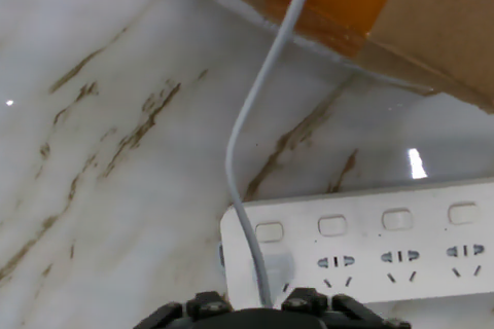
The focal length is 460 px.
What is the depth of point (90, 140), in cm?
34.2
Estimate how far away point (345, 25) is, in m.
0.191
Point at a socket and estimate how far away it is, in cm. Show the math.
Position in the image: (452, 246)
Endpoints: (390, 189), (401, 299)
Span in the image = √((401 − 390)² + (299 − 189)²) = 111 px
True span ≈ 7.5 cm
Distance from the camera = focal length × true span ÷ span in the image = 460 × 7.5 ÷ 111 = 31.1 cm
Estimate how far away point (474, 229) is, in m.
0.310
